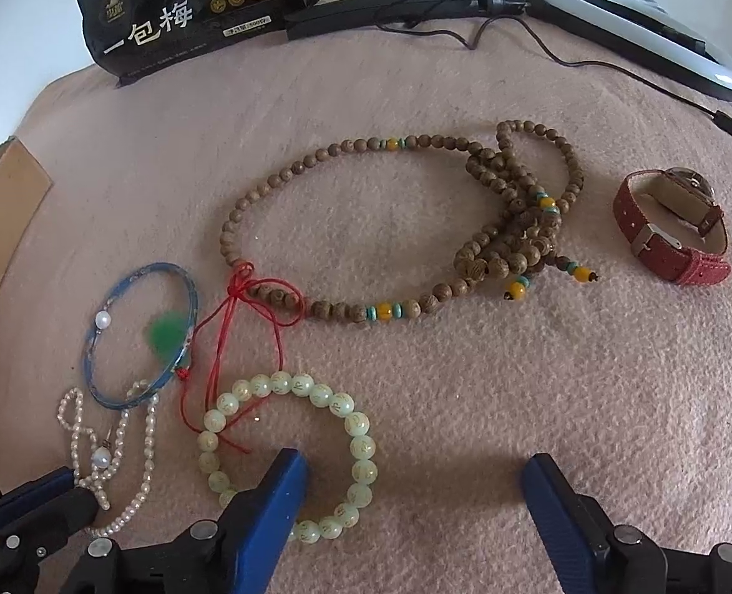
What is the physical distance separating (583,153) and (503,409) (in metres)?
0.144

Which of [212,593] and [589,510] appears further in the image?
[589,510]

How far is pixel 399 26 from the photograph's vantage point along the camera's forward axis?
26.3 centimetres

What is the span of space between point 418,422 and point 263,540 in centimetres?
6.2

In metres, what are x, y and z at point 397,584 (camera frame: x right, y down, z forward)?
(0.007, 0.088, 0.094)

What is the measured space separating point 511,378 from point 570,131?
0.150 meters

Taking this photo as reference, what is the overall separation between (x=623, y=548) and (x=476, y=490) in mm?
53

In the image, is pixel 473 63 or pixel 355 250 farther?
pixel 473 63

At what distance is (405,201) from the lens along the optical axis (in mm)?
162

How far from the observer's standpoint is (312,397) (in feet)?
0.402

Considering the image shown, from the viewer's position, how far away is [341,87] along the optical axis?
8.59 inches

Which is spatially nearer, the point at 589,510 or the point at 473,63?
the point at 589,510

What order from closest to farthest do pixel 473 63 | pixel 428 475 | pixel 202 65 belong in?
pixel 428 475 → pixel 473 63 → pixel 202 65

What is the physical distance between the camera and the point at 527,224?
0.457 ft

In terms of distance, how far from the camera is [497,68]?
0.216 meters

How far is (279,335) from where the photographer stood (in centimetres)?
13.0

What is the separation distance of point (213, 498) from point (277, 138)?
18.0 cm

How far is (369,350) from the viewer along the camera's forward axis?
13.1 cm

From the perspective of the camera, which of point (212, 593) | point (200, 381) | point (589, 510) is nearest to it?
point (212, 593)

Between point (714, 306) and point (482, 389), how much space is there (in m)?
0.119

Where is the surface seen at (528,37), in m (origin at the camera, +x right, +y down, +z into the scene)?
(0.123, -0.222, 0.244)

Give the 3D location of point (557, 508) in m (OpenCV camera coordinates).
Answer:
(0.047, 0.052, 0.076)

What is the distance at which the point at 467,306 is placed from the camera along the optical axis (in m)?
0.134
